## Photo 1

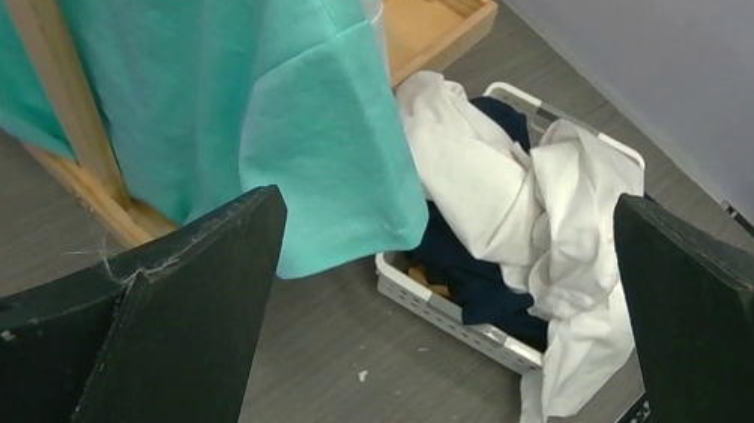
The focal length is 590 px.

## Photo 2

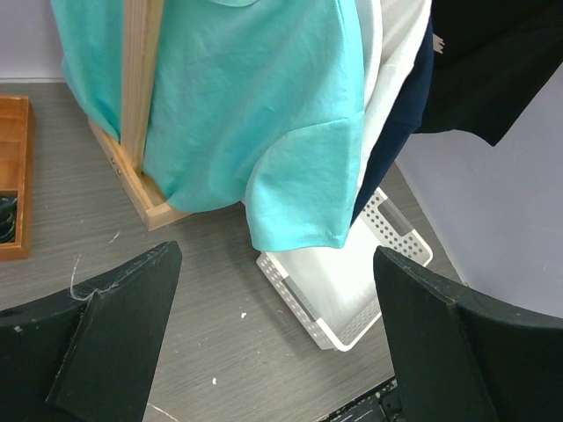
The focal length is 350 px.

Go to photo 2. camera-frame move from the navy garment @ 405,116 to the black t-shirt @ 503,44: 148 millimetres right, 110 millimetres up and 77 millimetres forward
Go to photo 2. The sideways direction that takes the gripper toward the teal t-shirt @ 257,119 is left.
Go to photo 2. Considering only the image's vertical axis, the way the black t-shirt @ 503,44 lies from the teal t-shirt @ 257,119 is up.
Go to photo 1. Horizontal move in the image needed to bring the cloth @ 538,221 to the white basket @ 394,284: left.
